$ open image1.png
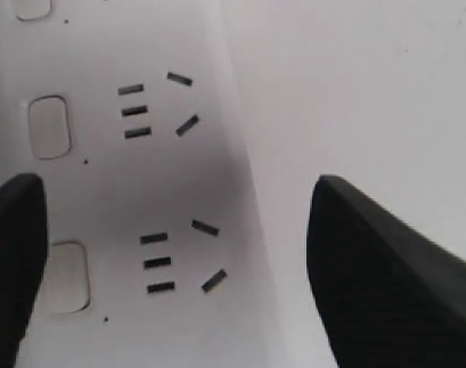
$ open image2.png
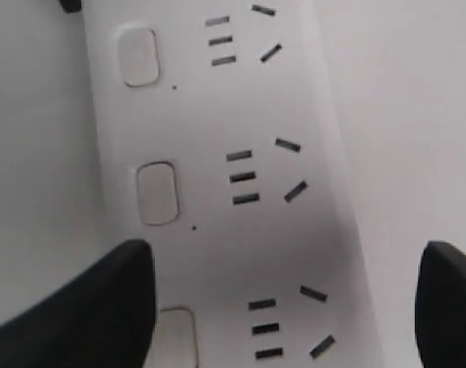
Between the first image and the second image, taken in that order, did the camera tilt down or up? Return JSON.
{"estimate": "up"}
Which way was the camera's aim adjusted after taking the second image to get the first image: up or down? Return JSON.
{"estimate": "down"}
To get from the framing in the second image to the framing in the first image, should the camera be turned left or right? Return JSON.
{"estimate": "right"}
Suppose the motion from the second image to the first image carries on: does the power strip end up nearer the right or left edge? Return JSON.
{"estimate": "left"}
